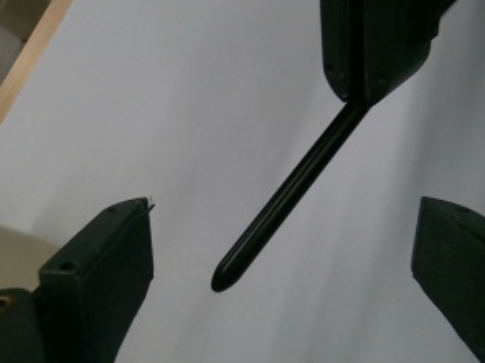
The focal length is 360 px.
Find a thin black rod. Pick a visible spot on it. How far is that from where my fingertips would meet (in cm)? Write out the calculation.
Where the fingertips would meet: at (276, 221), depth ≈ 11.4 cm
Thin black rod: at (259, 233), depth ≈ 10.3 cm
Ahead = object depth − fingertip depth = 10.3 − 11.4 = -1.1 cm
Right of the fingertips ≈ -0.6 cm
Down from the fingertips ≈ 0.3 cm
Straight-line distance = √(ahead² + right² + down²) = √((-1.1)² + (-0.6)² + 0.3²) = 1.3 cm
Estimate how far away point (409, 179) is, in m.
0.188
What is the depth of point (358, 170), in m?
0.201
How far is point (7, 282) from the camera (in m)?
0.212
